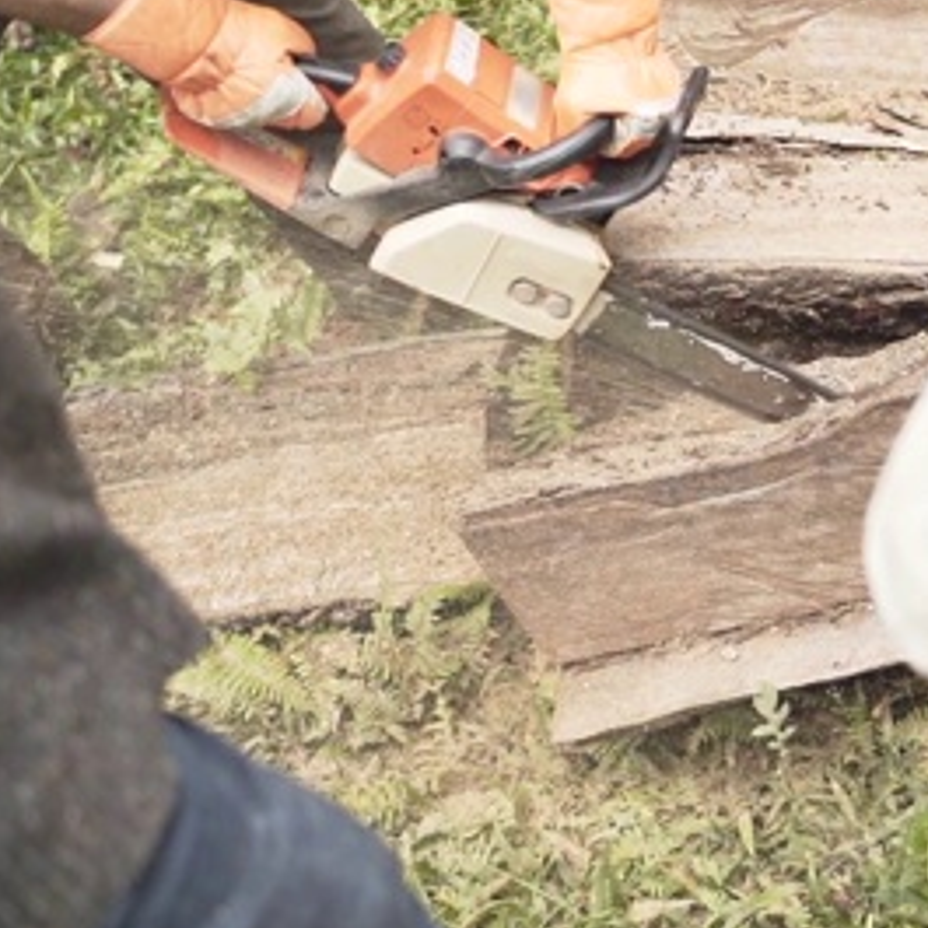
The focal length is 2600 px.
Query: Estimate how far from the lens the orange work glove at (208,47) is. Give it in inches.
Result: 94.6in
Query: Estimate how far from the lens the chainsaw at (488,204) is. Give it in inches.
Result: 93.5in
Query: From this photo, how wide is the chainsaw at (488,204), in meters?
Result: 0.215m
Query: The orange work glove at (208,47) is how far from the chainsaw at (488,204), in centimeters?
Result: 30.2cm
